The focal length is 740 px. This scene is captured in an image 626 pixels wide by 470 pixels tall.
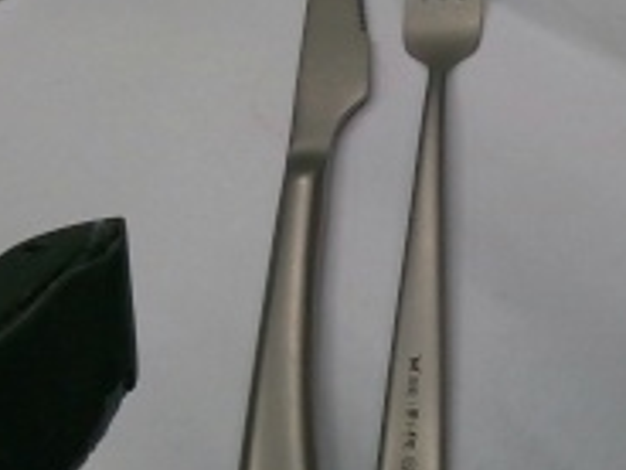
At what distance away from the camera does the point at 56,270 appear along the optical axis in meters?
0.08

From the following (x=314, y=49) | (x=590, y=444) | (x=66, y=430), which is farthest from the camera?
(x=314, y=49)

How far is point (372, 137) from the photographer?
0.20 m

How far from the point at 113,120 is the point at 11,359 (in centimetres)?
15.9

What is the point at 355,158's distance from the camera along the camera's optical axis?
193 mm

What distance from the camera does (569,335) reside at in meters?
0.15

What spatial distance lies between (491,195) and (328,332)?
52 millimetres

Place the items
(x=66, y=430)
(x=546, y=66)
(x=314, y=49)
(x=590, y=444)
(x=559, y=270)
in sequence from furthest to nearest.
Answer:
(x=314, y=49)
(x=546, y=66)
(x=559, y=270)
(x=590, y=444)
(x=66, y=430)

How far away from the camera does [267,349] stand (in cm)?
16.4

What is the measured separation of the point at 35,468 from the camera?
0.244 feet

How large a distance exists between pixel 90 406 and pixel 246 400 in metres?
0.08

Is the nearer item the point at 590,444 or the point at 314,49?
the point at 590,444

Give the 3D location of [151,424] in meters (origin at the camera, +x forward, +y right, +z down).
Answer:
(0.162, -0.033, 0.039)

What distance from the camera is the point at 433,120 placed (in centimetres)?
19.3

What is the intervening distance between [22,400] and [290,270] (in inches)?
4.10

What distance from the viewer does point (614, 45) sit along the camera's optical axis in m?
0.20

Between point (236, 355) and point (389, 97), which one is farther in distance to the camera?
point (389, 97)

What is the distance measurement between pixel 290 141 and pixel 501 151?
5.6cm

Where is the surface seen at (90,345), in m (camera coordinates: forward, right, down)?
(0.082, -0.023, 0.011)

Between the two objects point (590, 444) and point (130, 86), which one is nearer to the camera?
point (590, 444)

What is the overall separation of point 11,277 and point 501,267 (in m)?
0.11

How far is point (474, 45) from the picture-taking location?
0.21 metres

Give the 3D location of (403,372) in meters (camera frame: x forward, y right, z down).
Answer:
(0.155, 0.019, 0.028)
